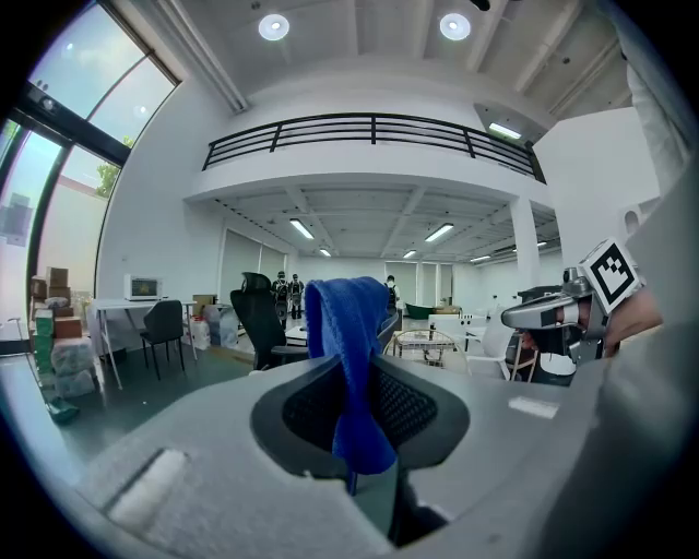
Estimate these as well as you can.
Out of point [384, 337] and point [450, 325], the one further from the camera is point [450, 325].
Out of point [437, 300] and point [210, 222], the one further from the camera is point [437, 300].
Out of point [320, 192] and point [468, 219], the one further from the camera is point [468, 219].
